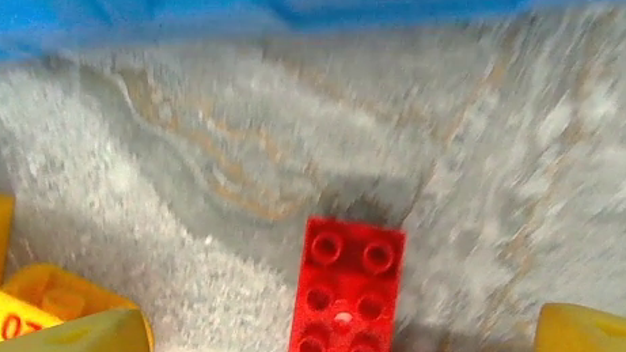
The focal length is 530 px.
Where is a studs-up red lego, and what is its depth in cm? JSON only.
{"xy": [352, 260], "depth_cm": 16.7}
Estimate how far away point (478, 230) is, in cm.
18.2
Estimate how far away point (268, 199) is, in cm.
18.9
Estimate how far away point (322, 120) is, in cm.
18.8
